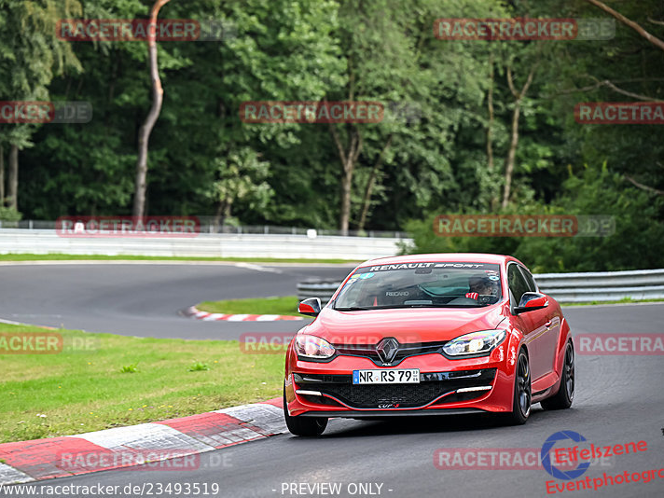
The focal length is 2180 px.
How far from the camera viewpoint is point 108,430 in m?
18.0

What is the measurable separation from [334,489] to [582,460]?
200 cm

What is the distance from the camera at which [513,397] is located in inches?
694

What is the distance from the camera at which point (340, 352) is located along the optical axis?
17734mm

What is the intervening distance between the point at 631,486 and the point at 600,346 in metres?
18.9

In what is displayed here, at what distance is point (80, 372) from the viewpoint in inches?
1187

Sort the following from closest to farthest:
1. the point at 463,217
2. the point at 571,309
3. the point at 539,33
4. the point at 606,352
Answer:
the point at 606,352 → the point at 571,309 → the point at 463,217 → the point at 539,33

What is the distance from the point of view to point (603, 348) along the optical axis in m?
31.2

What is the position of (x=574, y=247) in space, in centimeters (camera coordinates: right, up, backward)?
(660, 4, -5941)

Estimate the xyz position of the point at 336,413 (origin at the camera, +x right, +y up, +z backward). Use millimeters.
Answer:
(34, -1332, -17625)

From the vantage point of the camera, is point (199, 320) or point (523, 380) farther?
point (199, 320)

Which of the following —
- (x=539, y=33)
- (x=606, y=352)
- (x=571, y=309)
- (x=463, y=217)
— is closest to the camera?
(x=606, y=352)

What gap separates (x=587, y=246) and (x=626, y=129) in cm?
1056

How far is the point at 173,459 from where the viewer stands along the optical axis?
16.7 meters

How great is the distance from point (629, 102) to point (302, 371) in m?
51.4

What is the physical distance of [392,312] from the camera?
1869 cm

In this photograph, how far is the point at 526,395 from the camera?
18.4m

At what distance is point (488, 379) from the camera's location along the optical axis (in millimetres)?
17328

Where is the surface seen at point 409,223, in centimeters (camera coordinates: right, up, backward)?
(243, 80, -6781)

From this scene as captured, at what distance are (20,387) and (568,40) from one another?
153ft

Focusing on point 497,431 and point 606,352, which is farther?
point 606,352

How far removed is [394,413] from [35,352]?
65.0 feet
